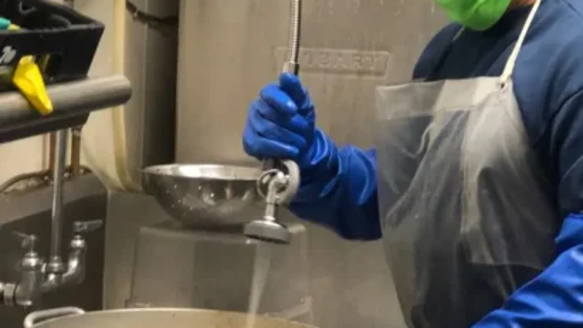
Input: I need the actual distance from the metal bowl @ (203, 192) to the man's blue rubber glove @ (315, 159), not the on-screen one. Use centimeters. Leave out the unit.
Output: 34.4
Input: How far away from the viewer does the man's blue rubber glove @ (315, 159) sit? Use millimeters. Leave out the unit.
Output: 3033
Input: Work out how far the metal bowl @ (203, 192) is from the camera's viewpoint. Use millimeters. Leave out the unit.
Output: 3269
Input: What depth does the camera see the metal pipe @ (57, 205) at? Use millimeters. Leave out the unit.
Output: 3201
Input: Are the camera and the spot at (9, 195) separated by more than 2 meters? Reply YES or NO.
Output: YES
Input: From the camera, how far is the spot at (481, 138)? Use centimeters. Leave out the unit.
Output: 267.4
